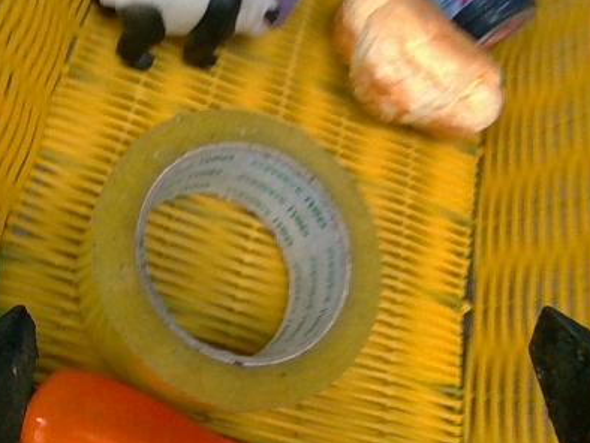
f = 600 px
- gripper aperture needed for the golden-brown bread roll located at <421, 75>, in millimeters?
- 55 mm.
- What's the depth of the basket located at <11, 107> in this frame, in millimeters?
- 236 mm.
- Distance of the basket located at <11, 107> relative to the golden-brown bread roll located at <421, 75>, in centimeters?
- 17.9 cm.
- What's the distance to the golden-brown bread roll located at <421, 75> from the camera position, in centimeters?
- 27.1 cm.
